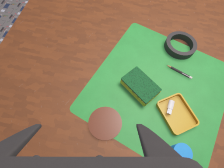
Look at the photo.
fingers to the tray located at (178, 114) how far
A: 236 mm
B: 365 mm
B
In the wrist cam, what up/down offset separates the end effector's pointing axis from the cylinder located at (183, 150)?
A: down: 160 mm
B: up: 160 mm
A
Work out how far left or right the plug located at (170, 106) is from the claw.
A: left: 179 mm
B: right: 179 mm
B
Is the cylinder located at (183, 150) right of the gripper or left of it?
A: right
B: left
A
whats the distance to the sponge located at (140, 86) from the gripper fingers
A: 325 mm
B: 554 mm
A
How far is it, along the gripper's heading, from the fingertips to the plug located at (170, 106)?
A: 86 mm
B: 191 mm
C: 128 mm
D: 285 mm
D
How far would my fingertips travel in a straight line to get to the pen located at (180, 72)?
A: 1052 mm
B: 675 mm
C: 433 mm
C
